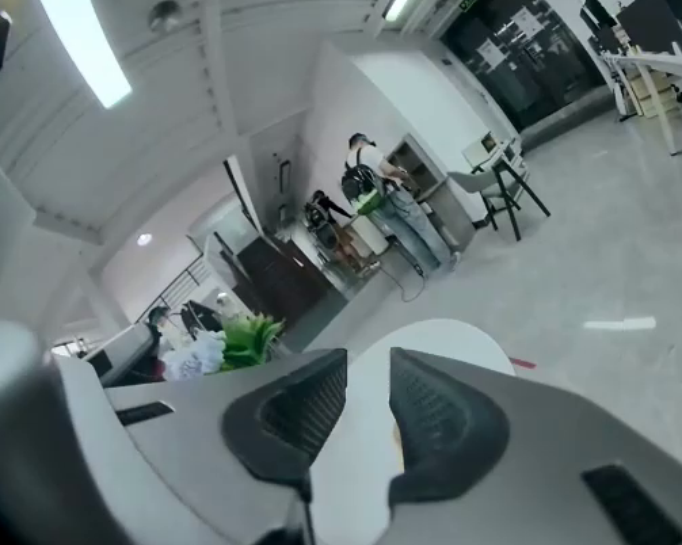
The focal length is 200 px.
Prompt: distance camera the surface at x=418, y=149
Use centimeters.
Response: 184.9

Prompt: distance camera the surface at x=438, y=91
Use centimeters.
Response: 192.5

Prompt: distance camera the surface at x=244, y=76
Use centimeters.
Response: 158.1

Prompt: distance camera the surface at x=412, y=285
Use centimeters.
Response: 235.3

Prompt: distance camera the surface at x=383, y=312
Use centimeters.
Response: 239.7

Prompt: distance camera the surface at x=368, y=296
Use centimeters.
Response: 268.0

